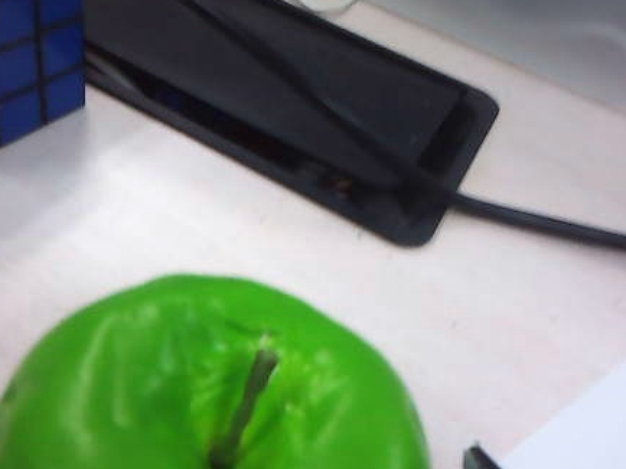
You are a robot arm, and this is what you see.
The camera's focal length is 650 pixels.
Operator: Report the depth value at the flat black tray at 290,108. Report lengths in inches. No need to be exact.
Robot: It's roughly 10 inches from the lens.
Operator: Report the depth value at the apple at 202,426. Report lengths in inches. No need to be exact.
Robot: It's roughly 4 inches from the lens.
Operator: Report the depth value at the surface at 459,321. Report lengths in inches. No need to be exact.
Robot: It's roughly 8 inches from the lens.
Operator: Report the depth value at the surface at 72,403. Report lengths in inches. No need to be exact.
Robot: It's roughly 4 inches from the lens.
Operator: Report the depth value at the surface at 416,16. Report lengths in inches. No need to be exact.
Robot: It's roughly 13 inches from the lens.
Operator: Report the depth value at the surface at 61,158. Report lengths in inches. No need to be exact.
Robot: It's roughly 9 inches from the lens.
